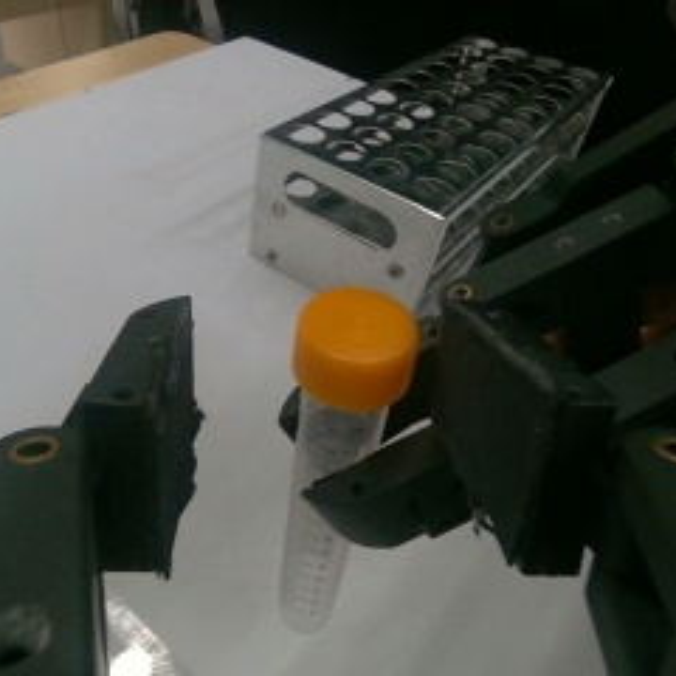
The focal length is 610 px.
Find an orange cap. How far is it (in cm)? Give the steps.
Position in the image: (356, 330)
Edge pixels: (297, 334), (412, 363)
Span in the image = √((412 − 297)² + (363 − 334)²) = 119 px
True span ≈ 2.0 cm
Depth = focal length × true span ÷ span in the image = 610 × 2.0 ÷ 119 = 10.3 cm
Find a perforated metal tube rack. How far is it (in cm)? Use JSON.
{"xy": [387, 167], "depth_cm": 28.8}
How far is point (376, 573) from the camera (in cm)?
22.2
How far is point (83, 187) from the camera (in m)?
0.387
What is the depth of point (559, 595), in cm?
22.0
